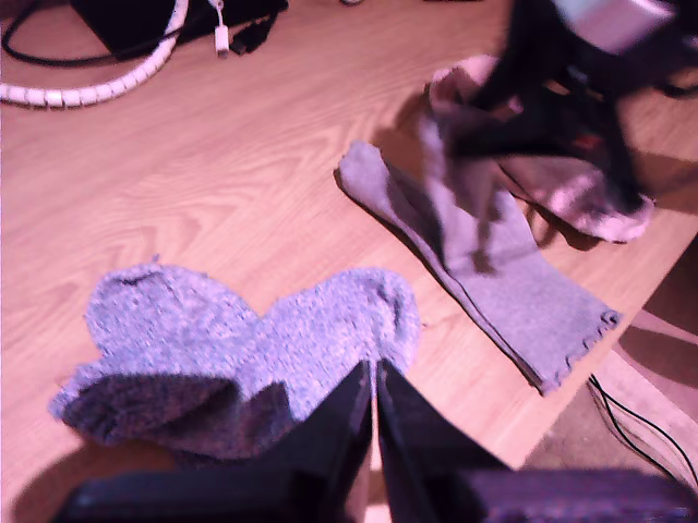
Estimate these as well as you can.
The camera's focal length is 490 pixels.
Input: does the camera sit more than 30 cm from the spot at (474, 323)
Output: Yes
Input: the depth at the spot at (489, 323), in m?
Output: The depth is 0.361 m.
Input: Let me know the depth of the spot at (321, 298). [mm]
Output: The camera is 327 mm from the spot at (321, 298).
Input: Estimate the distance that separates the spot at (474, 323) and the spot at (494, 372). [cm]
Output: They're about 3.8 cm apart.
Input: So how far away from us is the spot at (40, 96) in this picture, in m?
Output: 0.374 m, roughly.
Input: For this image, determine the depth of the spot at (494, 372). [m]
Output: The depth is 0.351 m.
